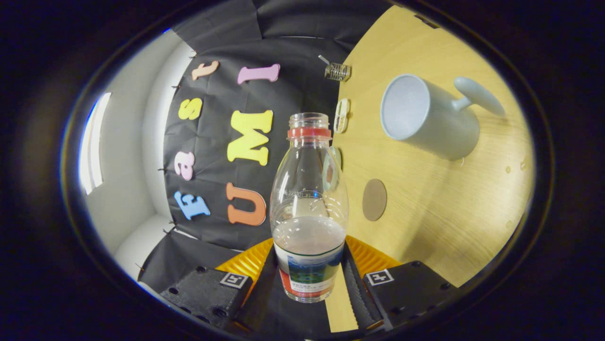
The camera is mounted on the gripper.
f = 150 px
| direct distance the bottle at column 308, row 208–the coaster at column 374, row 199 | 0.297 metres |
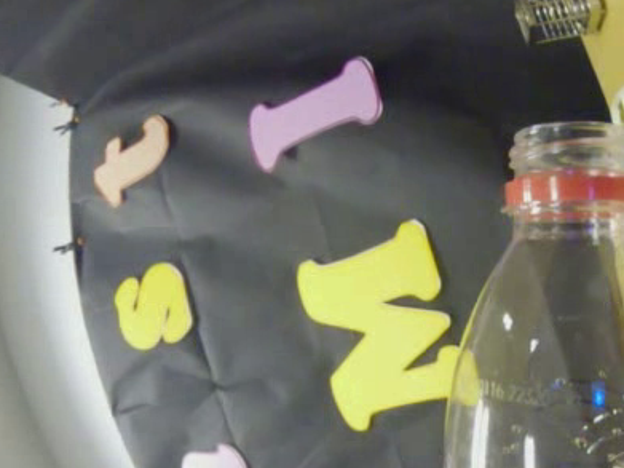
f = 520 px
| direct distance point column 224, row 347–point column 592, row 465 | 1.161 metres |
